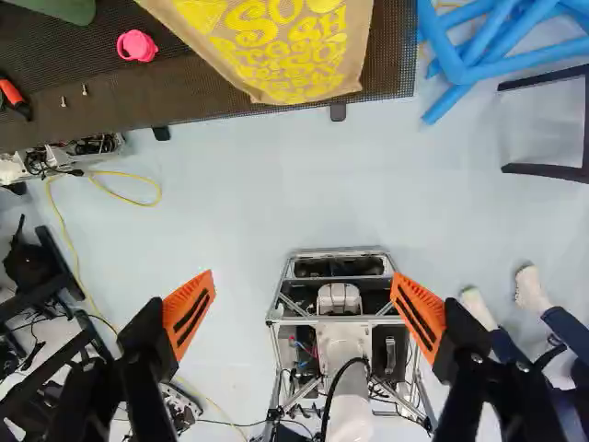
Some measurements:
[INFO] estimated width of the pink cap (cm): 4.9
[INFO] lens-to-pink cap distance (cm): 40.4
